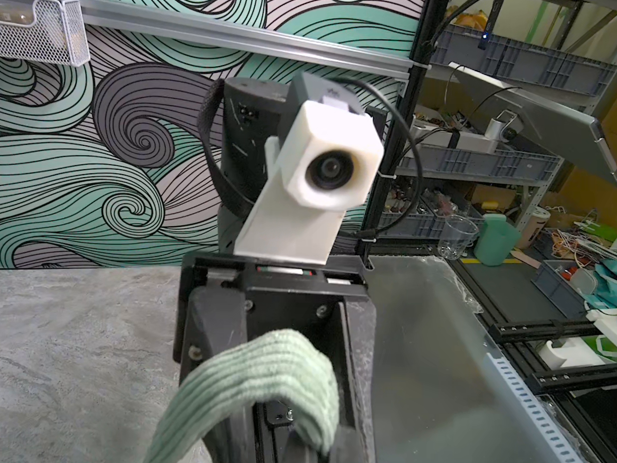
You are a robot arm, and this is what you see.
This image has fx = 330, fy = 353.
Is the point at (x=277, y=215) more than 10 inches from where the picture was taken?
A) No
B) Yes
A
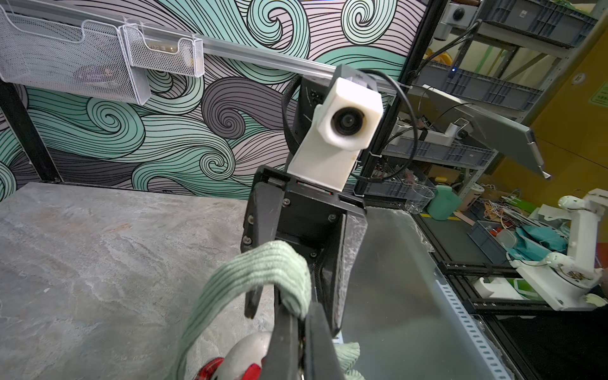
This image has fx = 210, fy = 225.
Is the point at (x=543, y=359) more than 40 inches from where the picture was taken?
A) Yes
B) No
B
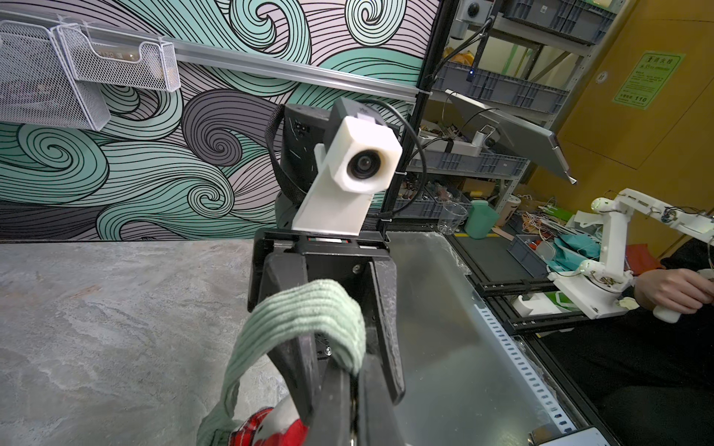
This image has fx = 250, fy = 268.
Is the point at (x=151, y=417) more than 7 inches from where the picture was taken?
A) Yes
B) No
A
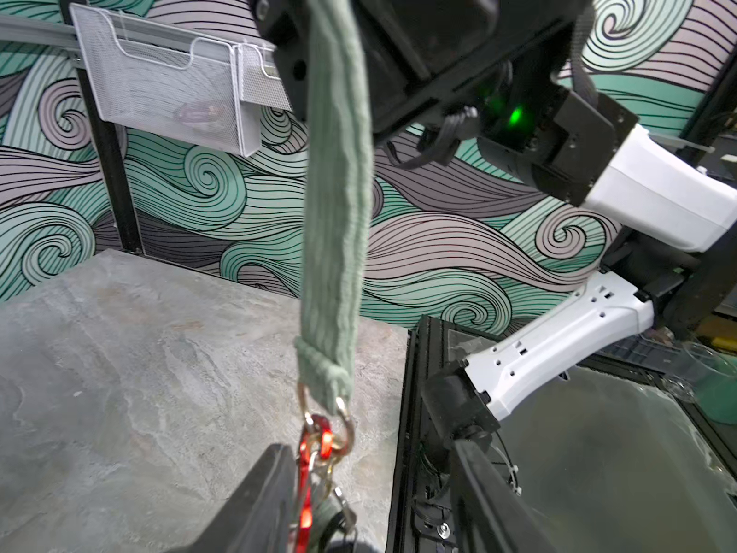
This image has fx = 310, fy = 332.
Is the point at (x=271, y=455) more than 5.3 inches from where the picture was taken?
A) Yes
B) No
B
